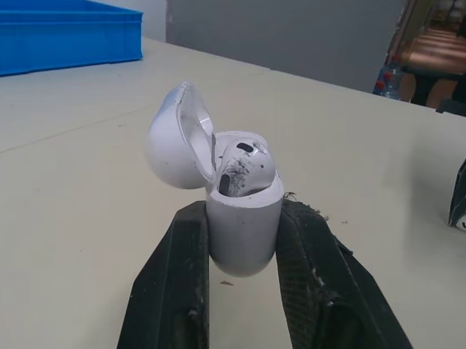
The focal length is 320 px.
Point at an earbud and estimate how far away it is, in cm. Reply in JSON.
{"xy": [246, 172], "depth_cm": 7.6}
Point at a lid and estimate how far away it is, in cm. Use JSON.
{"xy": [180, 139], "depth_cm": 7.0}
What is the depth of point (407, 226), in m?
0.24
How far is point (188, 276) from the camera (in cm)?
6.3
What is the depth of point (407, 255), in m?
0.21
